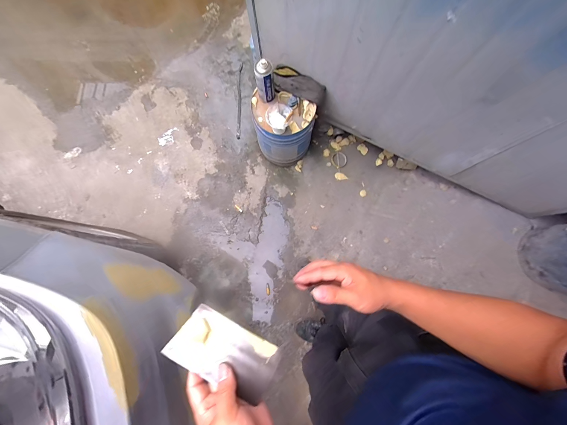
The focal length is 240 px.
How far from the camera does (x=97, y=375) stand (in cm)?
38.5

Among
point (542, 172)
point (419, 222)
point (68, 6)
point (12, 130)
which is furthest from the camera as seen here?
point (68, 6)

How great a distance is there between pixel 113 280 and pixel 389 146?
1197mm

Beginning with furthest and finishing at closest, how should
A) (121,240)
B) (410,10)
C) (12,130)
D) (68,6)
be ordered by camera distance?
(68,6) → (12,130) → (121,240) → (410,10)

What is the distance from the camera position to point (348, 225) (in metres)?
1.27

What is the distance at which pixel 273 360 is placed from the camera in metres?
0.32

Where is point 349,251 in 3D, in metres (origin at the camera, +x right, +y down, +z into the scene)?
(0.343, 0.204, 1.260)

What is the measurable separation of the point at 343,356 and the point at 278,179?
0.91 metres

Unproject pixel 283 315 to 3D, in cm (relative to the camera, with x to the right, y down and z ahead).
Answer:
(0.1, 50.7, 119.3)

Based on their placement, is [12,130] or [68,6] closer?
[12,130]

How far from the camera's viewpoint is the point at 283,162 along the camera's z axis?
1.32 metres

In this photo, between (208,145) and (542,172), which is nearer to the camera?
(542,172)

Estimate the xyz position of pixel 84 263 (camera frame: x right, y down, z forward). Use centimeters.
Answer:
(-40.5, 10.5, 49.6)

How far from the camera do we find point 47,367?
0.35m

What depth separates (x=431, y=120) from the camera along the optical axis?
954 mm

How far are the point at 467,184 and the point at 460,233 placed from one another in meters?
0.23

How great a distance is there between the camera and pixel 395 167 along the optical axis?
1.35 metres

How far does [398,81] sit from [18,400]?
114.5cm

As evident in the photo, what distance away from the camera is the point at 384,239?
1.23 meters

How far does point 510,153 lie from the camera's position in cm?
88.5

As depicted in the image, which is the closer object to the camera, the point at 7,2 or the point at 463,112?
the point at 463,112

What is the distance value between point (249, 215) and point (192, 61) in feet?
3.21

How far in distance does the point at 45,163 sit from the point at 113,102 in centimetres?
48.9
